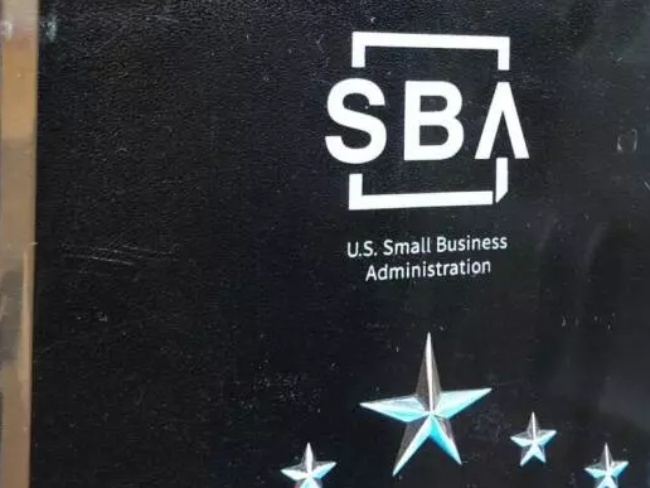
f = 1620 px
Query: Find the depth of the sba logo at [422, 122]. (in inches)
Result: Estimated at 10.1 inches.
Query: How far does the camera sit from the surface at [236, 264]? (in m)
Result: 0.247 meters or so.
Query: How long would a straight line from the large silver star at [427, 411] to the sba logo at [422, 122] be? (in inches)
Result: Around 1.8 inches.
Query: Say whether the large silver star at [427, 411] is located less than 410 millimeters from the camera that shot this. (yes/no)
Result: yes
